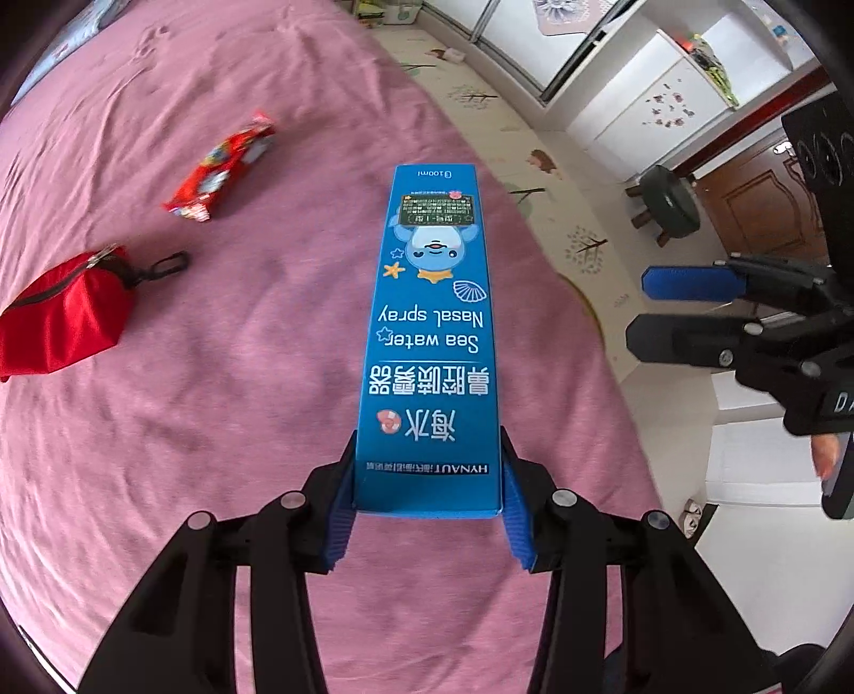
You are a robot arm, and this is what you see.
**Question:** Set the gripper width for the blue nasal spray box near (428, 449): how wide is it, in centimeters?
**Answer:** 4.4 cm wide.

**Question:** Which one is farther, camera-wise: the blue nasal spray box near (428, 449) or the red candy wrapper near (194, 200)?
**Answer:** It's the red candy wrapper.

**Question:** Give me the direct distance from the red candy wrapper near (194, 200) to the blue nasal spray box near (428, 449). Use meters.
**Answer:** About 0.225 m apart.

